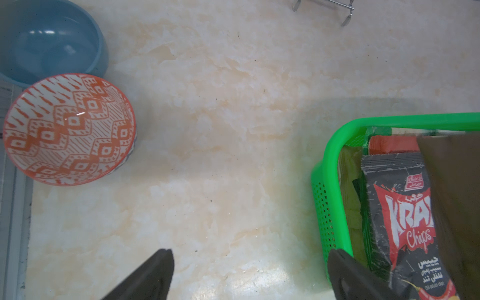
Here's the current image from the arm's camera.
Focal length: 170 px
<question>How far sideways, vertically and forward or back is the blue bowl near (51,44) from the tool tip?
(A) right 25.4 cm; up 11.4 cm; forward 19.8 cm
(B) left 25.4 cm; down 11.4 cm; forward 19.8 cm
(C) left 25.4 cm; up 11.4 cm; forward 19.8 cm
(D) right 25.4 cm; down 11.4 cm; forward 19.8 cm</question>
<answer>C</answer>
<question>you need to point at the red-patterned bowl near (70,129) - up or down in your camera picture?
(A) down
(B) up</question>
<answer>B</answer>
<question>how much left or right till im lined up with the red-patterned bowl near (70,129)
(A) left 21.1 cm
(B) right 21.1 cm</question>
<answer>A</answer>
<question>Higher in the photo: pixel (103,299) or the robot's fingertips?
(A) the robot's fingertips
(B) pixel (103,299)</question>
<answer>A</answer>
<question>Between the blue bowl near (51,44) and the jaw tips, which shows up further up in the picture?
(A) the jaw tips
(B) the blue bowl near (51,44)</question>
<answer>B</answer>
